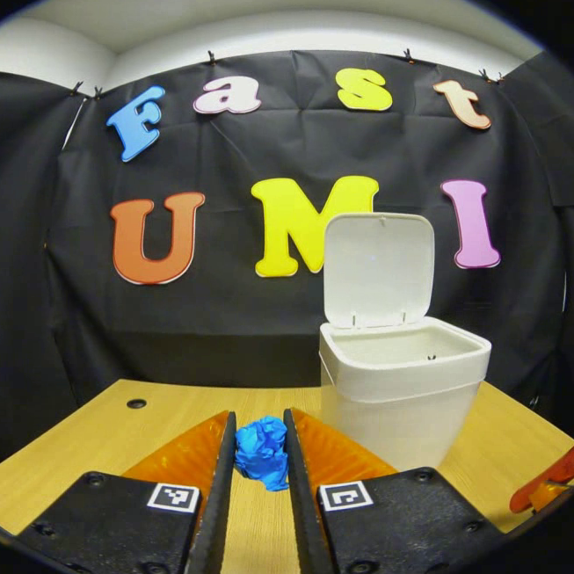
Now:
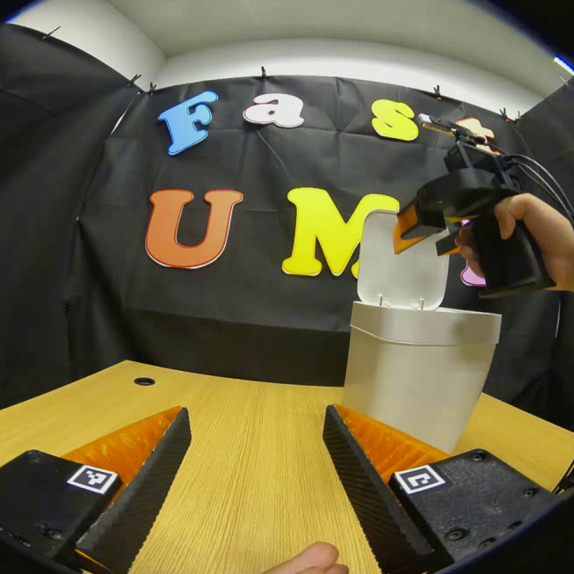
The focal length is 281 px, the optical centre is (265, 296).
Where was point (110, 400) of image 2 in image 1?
[108, 429]
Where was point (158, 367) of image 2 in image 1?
[151, 384]
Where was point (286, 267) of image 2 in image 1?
[259, 270]
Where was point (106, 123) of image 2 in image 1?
[56, 139]
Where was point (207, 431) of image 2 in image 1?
hidden
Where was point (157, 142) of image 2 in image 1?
[110, 150]
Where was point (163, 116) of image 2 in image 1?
[111, 121]
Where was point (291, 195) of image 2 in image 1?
[255, 190]
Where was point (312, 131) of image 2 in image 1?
[271, 113]
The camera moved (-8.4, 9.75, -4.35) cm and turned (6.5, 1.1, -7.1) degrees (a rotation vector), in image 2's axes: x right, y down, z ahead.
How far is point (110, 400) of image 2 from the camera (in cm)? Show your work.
Same point in image 1: (108, 429)
Lens distortion: too large to triangulate
Depth by eye ≈ 47.9 cm
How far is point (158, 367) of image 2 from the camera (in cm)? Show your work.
Same point in image 1: (151, 384)
Lens distortion: too large to triangulate
Depth by eye ≈ 76.0 cm
